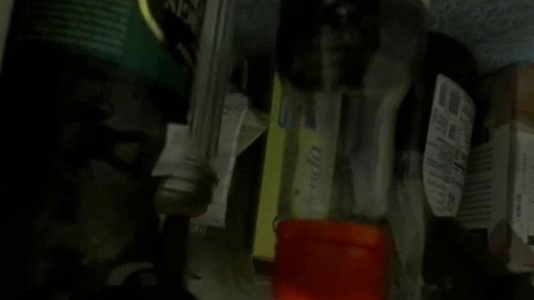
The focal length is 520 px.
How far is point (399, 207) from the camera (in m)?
0.313
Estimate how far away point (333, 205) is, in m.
0.145
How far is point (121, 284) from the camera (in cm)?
11.9
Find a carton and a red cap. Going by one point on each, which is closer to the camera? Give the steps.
Carton: pixel (531, 190), depth ≈ 31.9 cm
Red cap: pixel (332, 253), depth ≈ 14.0 cm
Comparison: 14.0 < 31.9
Closer: red cap
